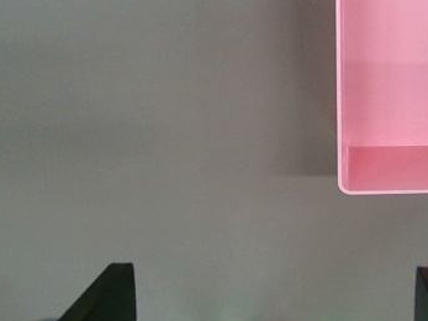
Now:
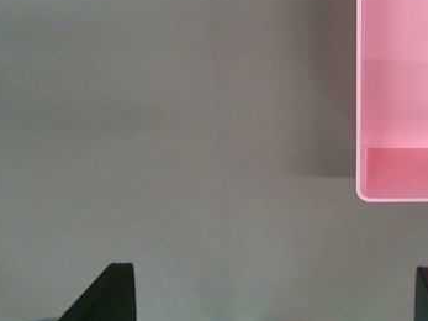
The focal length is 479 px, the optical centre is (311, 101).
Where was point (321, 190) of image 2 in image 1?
[304, 189]
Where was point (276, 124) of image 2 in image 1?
[261, 124]
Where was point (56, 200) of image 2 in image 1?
[44, 203]
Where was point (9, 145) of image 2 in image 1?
out of view
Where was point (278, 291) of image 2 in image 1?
[263, 291]
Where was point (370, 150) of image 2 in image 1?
[351, 148]
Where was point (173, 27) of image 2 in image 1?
[162, 32]
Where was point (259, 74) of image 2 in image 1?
[245, 76]
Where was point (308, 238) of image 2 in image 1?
[293, 237]
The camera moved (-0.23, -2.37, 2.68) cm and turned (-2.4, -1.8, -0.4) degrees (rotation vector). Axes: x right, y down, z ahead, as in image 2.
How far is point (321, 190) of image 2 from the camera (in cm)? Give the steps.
Match in image 1: (304, 189)
Lens distortion: small
With the camera's turn undone = (304, 189) rotated by (2.4, 1.8, 0.4) degrees = (319, 168)
Parallax in y = 168 − 190 = -22 px
Pixels from centre = 168 − 101 = 67 px
Depth = (focal length × move down − pixels from centre × move ahead) ÷ parallax = (479 × (-2.37) − 67 × 2.68) ÷ (-22) = (-1135.23 − 179.56) ÷ (-22) = -1314.79 ÷ (-22) = 59.8 cm
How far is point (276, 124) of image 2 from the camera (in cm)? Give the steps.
Match in image 1: (261, 124)
Lens distortion: small
With the camera's turn undone = (261, 124) rotated by (2.4, 1.8, 0.4) degrees = (276, 104)
Parallax in y = 104 − 124 = -20 px
Pixels from centre = 104 − 101 = 3 px
Depth = (focal length × move down − pixels from centre × move ahead) ÷ parallax = (479 × (-2.37) − 3 × 2.68) ÷ (-20) = (-1135.23 − 8.04) ÷ (-20) = -1143.27 ÷ (-20) = 57.2 cm
